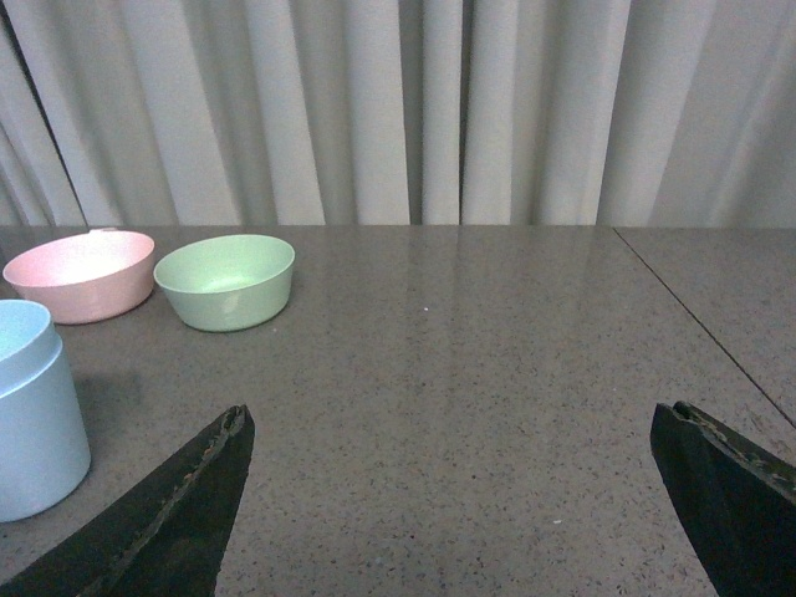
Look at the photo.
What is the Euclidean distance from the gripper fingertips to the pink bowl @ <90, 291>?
40.6 cm
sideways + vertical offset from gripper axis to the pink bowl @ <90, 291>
26.5 cm to the left and 12.5 cm down
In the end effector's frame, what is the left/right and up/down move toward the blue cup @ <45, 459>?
18.7 cm to the left and 12.3 cm down
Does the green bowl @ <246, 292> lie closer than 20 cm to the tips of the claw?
no
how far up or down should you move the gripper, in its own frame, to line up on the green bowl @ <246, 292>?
11.8 cm down
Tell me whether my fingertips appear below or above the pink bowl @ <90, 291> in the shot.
below
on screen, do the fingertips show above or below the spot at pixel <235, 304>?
below
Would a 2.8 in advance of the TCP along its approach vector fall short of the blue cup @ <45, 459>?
yes
